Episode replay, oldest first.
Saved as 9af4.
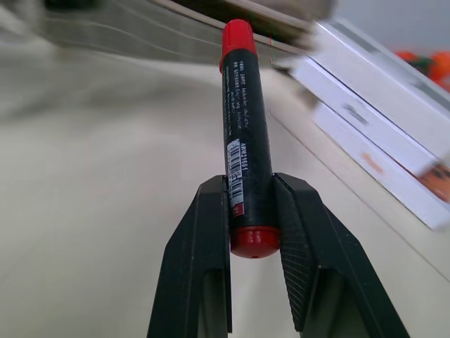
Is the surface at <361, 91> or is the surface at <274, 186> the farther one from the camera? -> The surface at <361, 91>.
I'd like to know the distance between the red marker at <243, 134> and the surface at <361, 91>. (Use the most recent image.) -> 24.5 cm.
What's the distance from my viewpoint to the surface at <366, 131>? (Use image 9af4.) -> 29.7 cm.
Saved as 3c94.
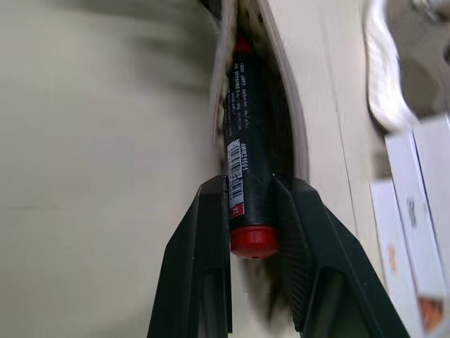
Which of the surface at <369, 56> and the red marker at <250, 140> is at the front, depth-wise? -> The red marker at <250, 140>.
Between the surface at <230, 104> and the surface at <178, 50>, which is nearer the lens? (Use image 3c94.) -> The surface at <230, 104>.
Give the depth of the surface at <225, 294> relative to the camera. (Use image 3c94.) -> 6.1 cm.
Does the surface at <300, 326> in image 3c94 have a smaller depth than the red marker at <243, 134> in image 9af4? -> Yes.
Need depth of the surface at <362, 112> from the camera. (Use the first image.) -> 29.4 cm.
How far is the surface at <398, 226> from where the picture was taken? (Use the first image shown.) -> 26.6 cm.
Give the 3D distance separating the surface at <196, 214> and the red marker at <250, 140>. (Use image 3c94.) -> 4.0 cm.
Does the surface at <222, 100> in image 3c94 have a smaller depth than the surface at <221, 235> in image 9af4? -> No.
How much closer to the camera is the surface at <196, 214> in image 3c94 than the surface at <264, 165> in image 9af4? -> 2.1 cm.
